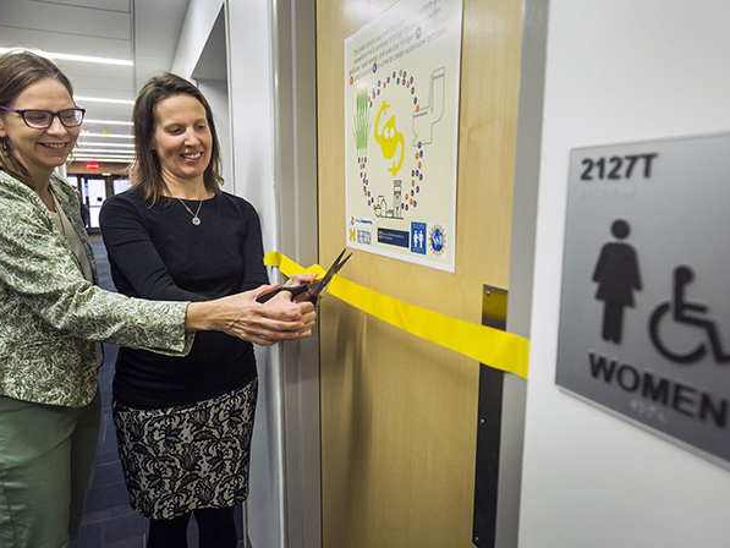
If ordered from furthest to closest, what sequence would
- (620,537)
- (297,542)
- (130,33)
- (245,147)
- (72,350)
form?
(130,33) > (245,147) > (297,542) > (72,350) > (620,537)

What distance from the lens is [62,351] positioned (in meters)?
1.10

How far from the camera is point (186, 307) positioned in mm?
1020

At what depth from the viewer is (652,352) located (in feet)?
1.31

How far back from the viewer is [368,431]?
1.12 m

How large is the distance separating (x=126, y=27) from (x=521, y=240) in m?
4.24

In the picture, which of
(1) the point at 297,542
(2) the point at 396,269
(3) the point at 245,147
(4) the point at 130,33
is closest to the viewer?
(2) the point at 396,269

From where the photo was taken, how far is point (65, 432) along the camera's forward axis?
114cm

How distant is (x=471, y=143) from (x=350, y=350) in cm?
67

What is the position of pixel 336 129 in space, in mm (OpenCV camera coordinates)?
(-68, -354, 1159)

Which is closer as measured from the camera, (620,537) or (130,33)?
(620,537)

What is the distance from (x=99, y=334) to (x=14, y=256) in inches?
8.8

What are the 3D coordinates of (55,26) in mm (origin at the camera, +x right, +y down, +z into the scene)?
(-2399, -1923, 3755)

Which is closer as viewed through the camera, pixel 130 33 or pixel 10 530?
pixel 10 530

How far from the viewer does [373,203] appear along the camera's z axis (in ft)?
3.26

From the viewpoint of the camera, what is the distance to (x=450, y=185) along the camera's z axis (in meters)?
0.75

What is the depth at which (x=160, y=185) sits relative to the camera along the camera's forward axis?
1289 mm

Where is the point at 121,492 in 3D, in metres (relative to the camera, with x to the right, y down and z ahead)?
(-1.14, 1.02, 2.26)

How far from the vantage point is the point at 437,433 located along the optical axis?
2.80 ft

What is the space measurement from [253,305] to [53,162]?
0.58 meters

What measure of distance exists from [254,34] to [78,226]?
0.74 meters

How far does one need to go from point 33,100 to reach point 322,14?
696 mm

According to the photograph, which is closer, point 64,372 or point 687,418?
point 687,418
